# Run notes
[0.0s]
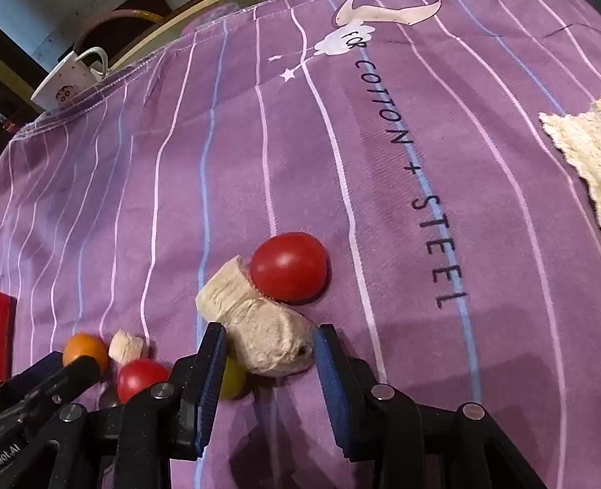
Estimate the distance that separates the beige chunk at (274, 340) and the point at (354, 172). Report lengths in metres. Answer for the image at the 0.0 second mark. 0.091m.
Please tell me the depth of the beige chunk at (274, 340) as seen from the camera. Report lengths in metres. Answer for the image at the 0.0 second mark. 0.113m.
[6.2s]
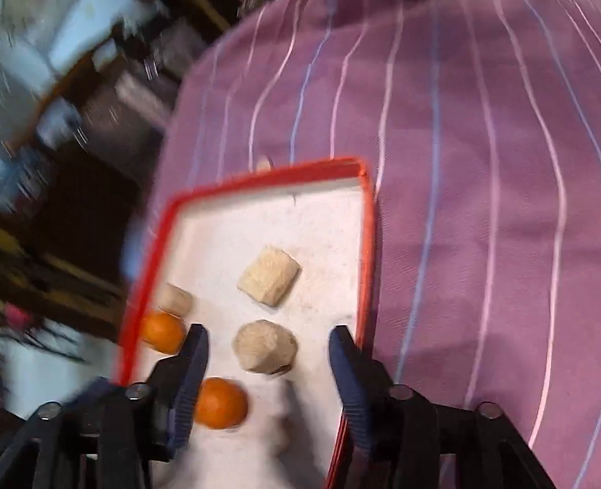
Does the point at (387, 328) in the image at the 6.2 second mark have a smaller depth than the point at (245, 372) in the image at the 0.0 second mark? No.
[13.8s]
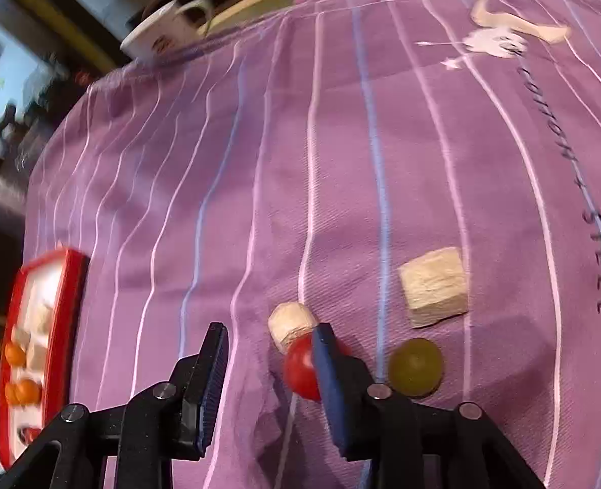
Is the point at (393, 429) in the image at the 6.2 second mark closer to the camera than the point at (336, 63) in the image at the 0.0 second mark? Yes.
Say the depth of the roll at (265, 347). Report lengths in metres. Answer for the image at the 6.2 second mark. 0.165m.
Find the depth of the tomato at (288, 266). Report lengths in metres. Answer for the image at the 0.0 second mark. 0.126m.
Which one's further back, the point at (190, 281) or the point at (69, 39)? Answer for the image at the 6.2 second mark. The point at (69, 39).
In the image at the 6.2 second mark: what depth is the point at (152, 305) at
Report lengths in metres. 0.260m.
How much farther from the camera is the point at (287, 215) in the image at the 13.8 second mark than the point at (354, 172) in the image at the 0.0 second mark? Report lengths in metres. 0.037m.
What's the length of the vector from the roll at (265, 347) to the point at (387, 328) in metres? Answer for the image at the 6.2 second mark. 0.069m.
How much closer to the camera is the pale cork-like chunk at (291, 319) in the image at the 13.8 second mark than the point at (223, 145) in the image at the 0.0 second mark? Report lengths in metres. 0.064m.
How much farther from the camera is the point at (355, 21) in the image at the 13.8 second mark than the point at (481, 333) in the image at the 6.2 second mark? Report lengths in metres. 0.129m.
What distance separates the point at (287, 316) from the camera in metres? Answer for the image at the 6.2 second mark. 0.199m.
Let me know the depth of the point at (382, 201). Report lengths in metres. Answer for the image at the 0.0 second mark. 0.144m.
